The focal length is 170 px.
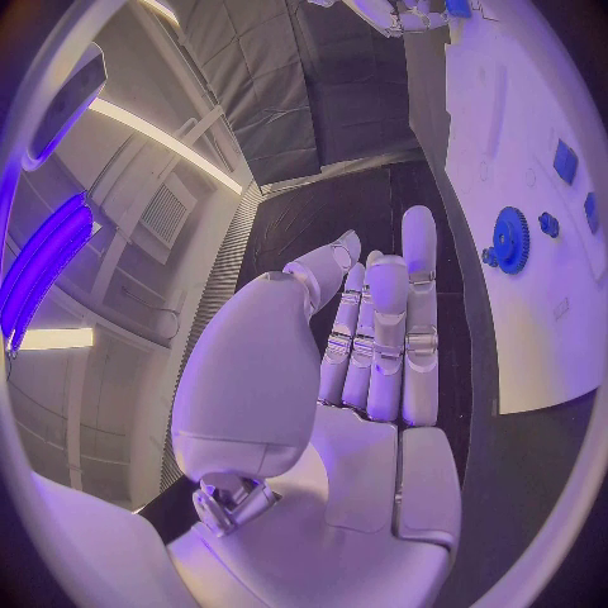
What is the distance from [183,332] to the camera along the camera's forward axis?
4.093 feet

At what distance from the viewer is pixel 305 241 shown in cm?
102.2

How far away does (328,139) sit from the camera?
0.98 metres

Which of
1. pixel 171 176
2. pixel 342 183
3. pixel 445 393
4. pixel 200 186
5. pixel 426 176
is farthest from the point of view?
pixel 200 186

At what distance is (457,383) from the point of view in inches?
20.49

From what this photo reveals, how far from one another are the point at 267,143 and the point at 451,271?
1.33 metres

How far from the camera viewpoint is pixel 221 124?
6.651ft

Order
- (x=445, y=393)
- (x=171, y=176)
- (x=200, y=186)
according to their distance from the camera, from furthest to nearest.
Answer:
(x=200, y=186) → (x=171, y=176) → (x=445, y=393)

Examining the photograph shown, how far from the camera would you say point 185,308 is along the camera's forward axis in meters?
1.35

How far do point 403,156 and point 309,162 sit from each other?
2.238 feet

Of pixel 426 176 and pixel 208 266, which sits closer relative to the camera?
pixel 426 176

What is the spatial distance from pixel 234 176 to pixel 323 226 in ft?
6.21

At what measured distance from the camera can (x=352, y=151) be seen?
3.330 ft

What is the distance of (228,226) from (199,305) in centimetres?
69.2

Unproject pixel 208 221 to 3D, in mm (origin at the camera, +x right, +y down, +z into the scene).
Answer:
(-1190, -808, 1770)

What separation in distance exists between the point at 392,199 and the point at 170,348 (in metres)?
1.96

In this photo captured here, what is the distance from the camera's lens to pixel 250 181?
176.8 cm

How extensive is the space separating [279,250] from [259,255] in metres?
0.17

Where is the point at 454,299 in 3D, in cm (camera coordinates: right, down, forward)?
(67.0, -2.0, 62.0)

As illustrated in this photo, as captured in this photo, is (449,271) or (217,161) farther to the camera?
(217,161)

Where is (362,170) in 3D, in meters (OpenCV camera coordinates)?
(0.390, -0.762, 1.040)

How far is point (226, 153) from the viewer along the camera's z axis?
223.3 centimetres

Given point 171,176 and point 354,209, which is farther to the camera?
point 171,176
